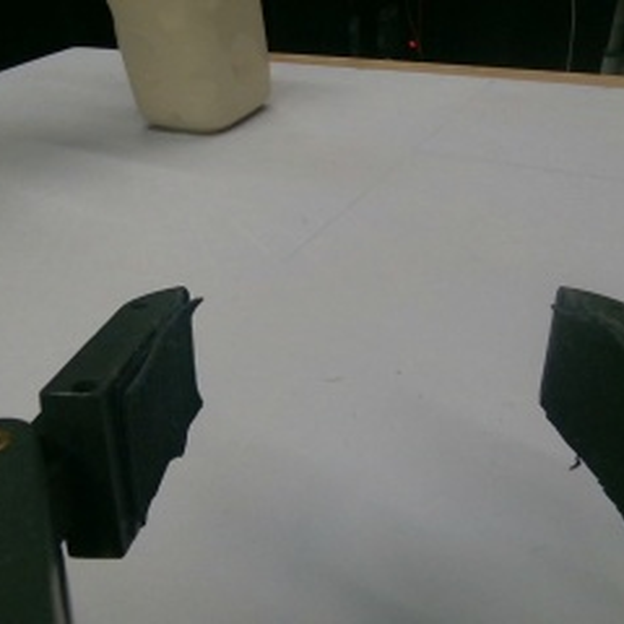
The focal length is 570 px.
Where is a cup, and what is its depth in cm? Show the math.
Location: (193, 66)
Edge pixels: (126, 67), (269, 67)
Apparent size = 269 − 126 = 143 px
Actual size ≈ 9.6 cm
Distance = focal length × actual size / apparent size = 570 × 9.6 / 143 = 38.3 cm
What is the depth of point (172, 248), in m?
0.27
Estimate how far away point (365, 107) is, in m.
0.40
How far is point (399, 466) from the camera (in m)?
0.16
